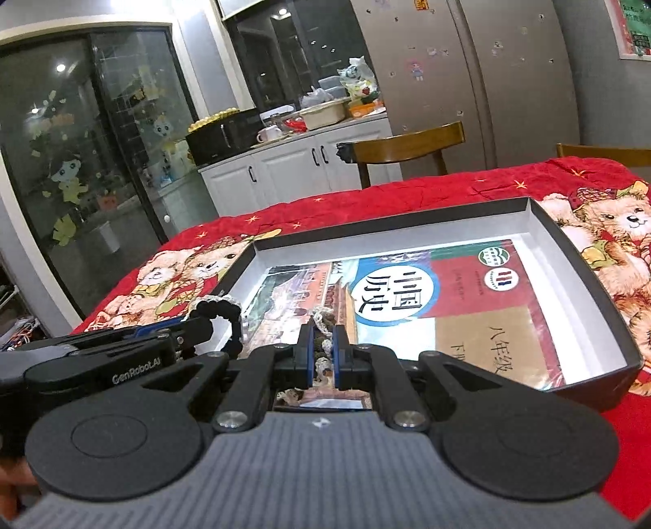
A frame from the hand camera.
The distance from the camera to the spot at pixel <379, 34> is 38.8 in.
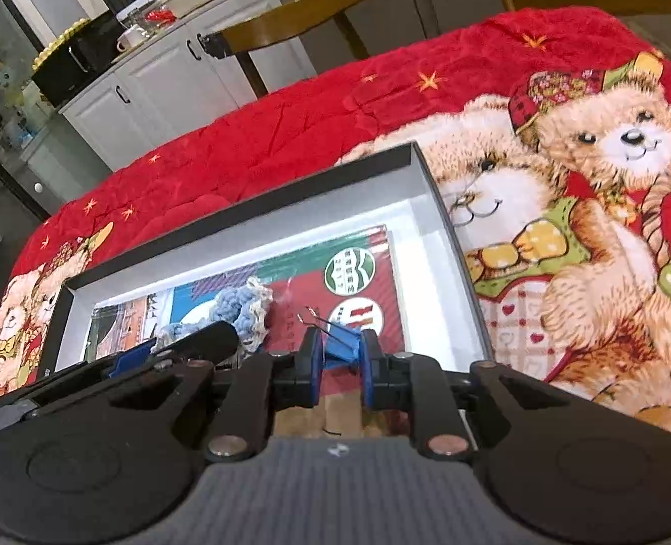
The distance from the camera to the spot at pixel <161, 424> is 2.4 in.
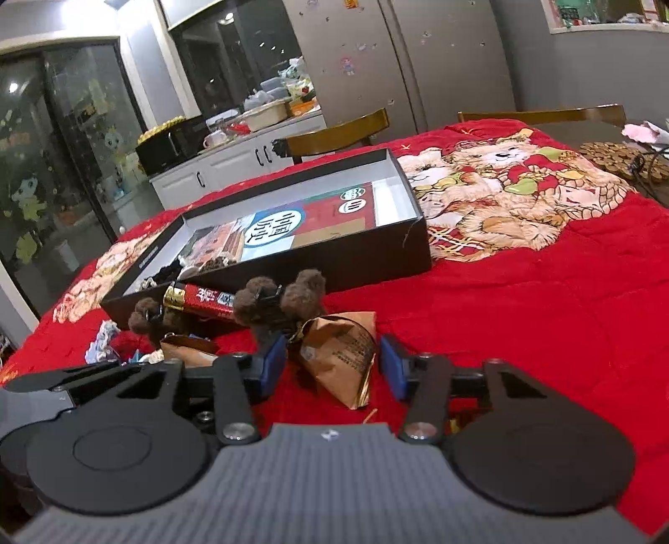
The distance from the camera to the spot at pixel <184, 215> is 17.2 in.
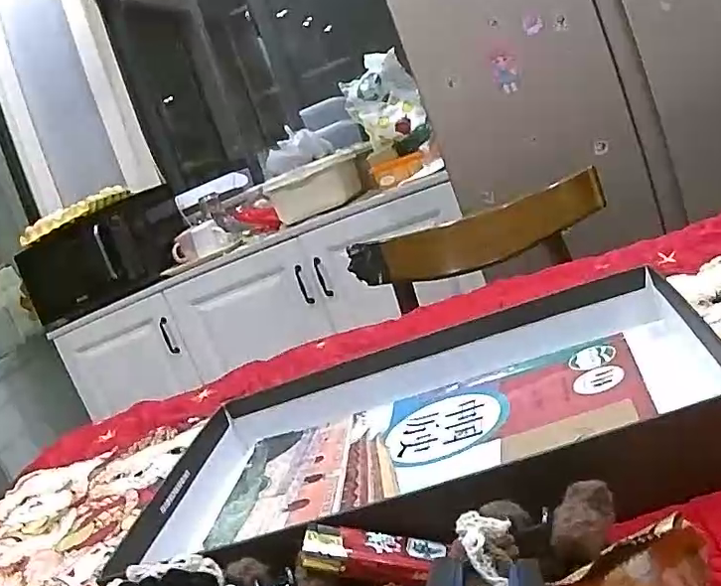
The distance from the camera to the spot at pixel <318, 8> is 89.9 in.
